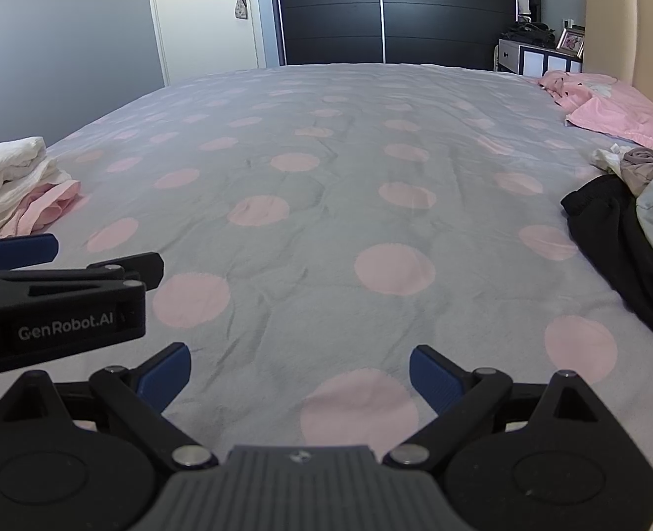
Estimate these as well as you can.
Operator: how far behind pixel [138, 265], depth-wise, is pixel [513, 25]?
(A) 98.0 centimeters (B) 253.7 centimeters (C) 157.7 centimeters
Robot: (C)
Operator: Note to self: check how much farther pixel [69, 21] is from the camera than pixel [345, 197].
(A) 96.8 centimeters (B) 189.3 centimeters
Robot: (A)
Operator: Guess how far pixel [508, 325] is from the lens.
(A) 26.6 centimeters (B) 122.2 centimeters (C) 57.0 centimeters
Robot: (A)
Operator: Which one is less deep in the scene, pixel [14, 402] or pixel [439, 299]?
(A) pixel [14, 402] (B) pixel [439, 299]
Robot: (A)
Operator: how far pixel [439, 299] from pixel [69, 21]
(A) 121.5 centimeters (B) 241.1 centimeters
Robot: (B)
Operator: How far is pixel [345, 197] located from pixel [138, 265]?
(A) 10.6 centimeters (B) 31.1 centimeters (C) 6.2 centimeters (D) 18.2 centimeters
Robot: (B)
Operator: Can you estimate how far pixel [508, 325] is from pixel [513, 25]?
(A) 237.3 centimeters (B) 119.2 centimeters
Robot: (A)
